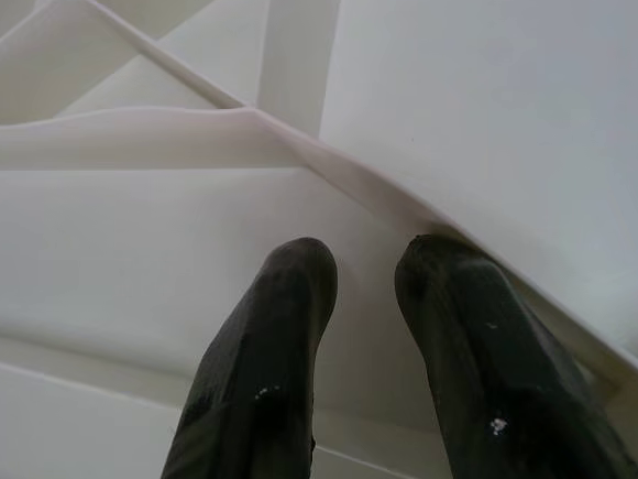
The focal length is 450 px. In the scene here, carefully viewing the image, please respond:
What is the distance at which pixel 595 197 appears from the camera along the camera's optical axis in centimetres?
9.4

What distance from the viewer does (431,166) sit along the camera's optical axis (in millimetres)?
111

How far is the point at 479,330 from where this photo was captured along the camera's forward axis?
0.063 m

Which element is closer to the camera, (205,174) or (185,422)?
(185,422)

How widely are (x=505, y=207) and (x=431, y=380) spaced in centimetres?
4.6

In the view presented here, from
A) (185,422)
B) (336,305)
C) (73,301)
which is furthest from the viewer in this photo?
(73,301)

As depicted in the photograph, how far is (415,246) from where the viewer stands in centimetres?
8.9

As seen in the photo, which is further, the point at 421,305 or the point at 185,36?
the point at 185,36

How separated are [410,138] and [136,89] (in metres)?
0.095

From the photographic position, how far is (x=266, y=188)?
0.125 m

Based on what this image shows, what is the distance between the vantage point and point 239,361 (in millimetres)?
64

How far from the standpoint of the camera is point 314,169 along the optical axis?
0.119 metres

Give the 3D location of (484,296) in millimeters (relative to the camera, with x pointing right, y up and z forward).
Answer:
(25, -9, 67)

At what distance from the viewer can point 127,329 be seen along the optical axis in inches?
5.21

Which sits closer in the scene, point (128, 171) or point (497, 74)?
point (497, 74)

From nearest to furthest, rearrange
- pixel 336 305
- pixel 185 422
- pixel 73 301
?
pixel 185 422
pixel 336 305
pixel 73 301

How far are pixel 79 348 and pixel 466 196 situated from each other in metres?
0.119

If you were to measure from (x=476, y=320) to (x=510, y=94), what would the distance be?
6.8 cm

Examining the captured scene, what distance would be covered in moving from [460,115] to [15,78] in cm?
15.3

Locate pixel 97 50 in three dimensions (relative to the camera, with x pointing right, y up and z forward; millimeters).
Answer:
(-76, 65, 153)

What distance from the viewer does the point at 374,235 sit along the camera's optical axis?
0.112m

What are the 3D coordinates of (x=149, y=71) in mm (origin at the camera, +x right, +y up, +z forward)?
(-57, 57, 150)

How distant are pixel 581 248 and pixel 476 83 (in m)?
0.047
